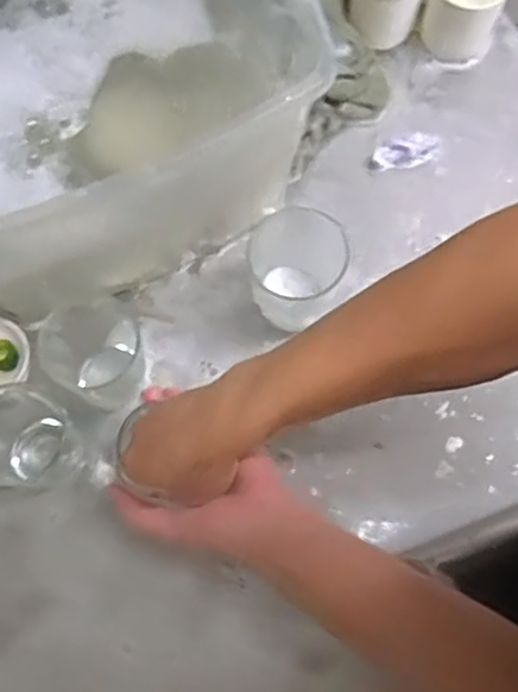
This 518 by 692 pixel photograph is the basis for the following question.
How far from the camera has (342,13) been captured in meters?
0.681

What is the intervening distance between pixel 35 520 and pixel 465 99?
1.846 feet

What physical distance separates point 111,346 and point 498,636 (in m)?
0.379

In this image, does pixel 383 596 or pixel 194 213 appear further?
pixel 194 213

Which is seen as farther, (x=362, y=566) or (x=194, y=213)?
(x=194, y=213)

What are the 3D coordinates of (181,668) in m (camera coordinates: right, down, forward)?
(-0.063, 0.262, 0.517)

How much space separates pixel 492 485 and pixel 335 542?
196 millimetres

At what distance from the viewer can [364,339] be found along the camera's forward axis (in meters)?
0.372

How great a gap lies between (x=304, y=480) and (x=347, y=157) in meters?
0.311

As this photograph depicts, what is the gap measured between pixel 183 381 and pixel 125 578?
0.178 m

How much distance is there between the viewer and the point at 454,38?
2.339 ft

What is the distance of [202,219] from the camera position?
55.3 centimetres

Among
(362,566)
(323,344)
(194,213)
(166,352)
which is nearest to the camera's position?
(323,344)

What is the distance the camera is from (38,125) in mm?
543

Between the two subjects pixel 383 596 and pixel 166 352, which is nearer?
pixel 383 596

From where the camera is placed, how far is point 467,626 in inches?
15.28

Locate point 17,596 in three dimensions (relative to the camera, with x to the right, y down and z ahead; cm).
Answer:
(-20.5, 21.2, 54.0)

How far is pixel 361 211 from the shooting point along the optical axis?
657 millimetres

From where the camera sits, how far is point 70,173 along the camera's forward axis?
0.541m

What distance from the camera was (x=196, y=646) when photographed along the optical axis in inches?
20.60

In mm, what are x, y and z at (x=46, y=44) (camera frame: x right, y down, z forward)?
(-175, -243, 582)

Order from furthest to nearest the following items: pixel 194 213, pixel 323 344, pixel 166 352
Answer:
pixel 166 352 > pixel 194 213 > pixel 323 344

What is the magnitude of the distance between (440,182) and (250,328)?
22.9 cm
